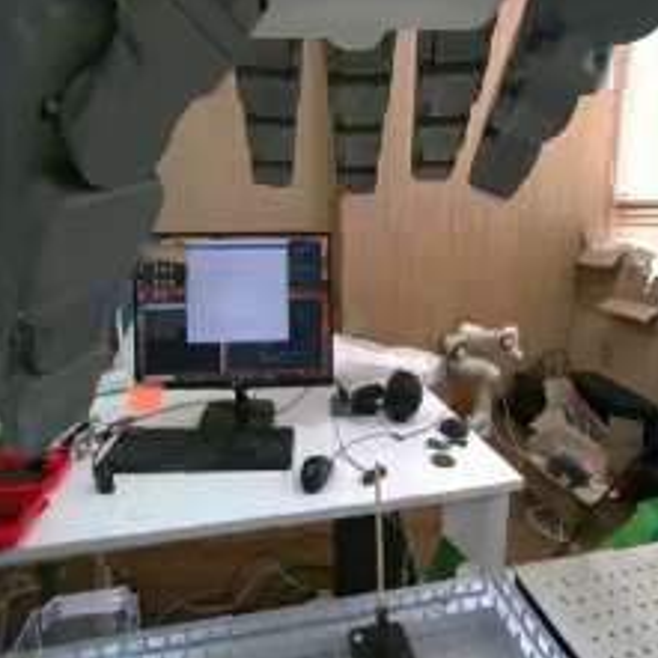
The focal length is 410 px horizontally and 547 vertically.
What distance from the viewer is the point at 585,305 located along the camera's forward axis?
9.946ft

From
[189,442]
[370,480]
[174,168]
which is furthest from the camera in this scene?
[174,168]

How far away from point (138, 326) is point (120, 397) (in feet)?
0.947

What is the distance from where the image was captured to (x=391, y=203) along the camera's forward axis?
8.879 ft

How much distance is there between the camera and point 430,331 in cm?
288.0

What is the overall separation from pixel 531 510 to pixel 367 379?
154.9 cm

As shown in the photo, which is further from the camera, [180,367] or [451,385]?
[451,385]

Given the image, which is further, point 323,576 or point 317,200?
point 317,200

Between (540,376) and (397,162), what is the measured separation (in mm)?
1651

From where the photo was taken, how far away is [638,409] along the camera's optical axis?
202.3 cm

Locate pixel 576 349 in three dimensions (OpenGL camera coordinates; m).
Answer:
(1.887, -0.119, -3.083)

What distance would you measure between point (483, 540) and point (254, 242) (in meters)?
0.803

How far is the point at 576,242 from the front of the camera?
3064mm

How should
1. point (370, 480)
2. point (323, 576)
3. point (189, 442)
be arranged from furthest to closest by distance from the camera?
1. point (323, 576)
2. point (189, 442)
3. point (370, 480)

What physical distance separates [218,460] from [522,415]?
8.863ft

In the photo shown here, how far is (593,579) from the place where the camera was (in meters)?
0.571

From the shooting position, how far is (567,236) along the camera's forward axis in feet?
9.985

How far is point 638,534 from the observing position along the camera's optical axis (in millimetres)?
1627

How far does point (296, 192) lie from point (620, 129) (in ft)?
8.095

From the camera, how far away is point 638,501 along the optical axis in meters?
2.126

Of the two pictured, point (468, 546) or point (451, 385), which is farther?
point (451, 385)

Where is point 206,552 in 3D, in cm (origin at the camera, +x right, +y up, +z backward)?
(-59.0, -81.4, -197.2)

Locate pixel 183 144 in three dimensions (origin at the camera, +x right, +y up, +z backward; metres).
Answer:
(-0.925, 0.883, -2.576)
